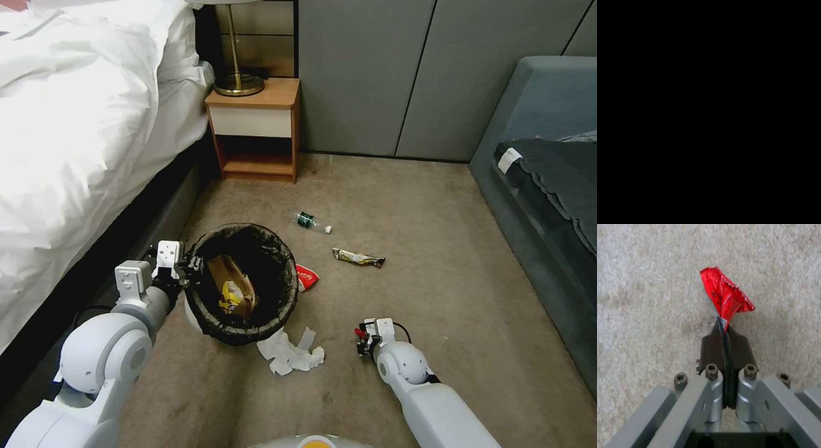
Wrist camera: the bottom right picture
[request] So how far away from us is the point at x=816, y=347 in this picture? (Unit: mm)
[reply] approximately 129 mm
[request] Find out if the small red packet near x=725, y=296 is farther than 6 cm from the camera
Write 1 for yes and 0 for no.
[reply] 1
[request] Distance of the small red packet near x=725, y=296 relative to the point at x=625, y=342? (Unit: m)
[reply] approximately 0.10 m
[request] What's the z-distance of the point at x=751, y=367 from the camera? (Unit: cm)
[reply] approximately 10 cm
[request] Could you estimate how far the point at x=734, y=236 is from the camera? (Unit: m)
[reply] approximately 0.14 m
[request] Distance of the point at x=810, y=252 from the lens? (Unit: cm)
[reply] approximately 13 cm
